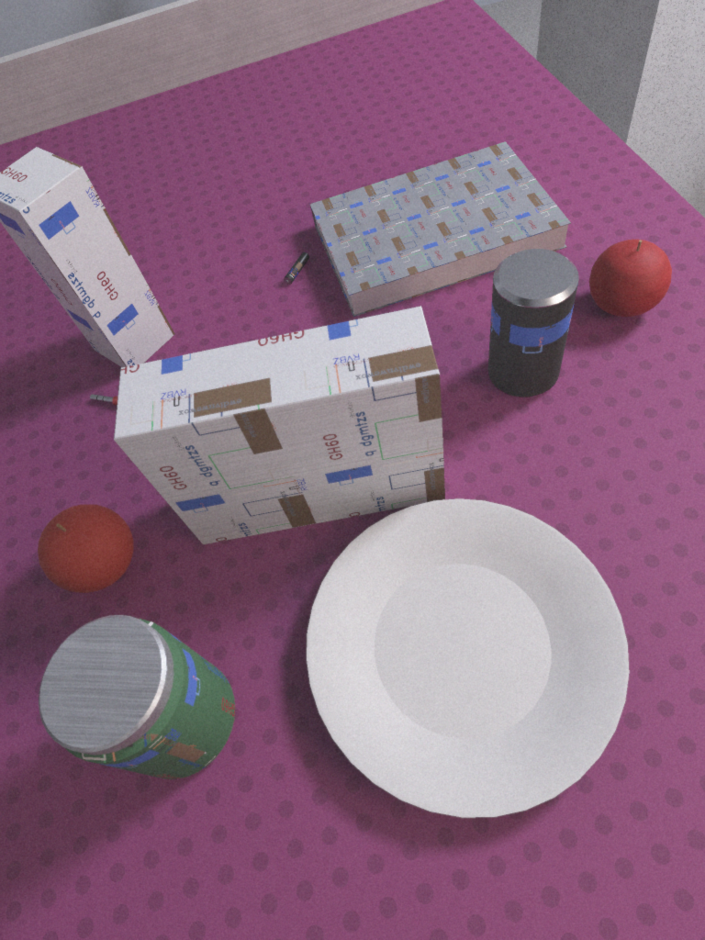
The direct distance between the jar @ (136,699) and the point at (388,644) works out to 19.3 cm.
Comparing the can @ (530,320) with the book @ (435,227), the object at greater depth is the book.
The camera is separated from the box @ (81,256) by 56.0 cm.
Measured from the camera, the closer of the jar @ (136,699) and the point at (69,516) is the jar @ (136,699).
